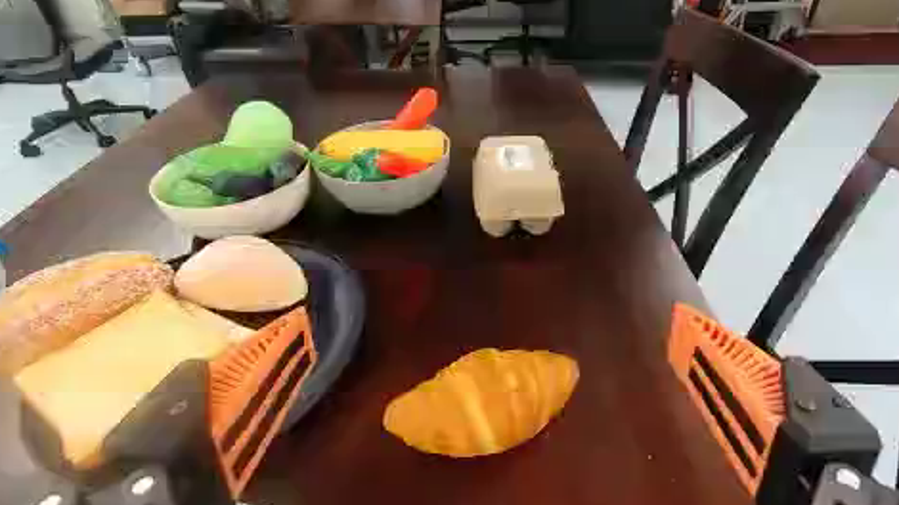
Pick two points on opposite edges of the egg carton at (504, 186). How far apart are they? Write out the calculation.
Physical size ≈ 9.3 cm
Edges: (473, 186), (561, 186)
Size in pixels = 561 − 473 = 88 px
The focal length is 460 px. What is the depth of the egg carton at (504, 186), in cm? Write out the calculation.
Distance = focal length × physical size / size in pixels = 460 × 9.3 / 88 = 48.6 cm
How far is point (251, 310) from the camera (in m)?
0.393
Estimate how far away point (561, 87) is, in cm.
92.2
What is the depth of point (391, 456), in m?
0.308
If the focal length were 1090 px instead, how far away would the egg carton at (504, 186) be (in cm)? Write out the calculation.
Distance = focal length × physical size / size in pixels = 1090 × 9.3 / 88 = 115.2 cm
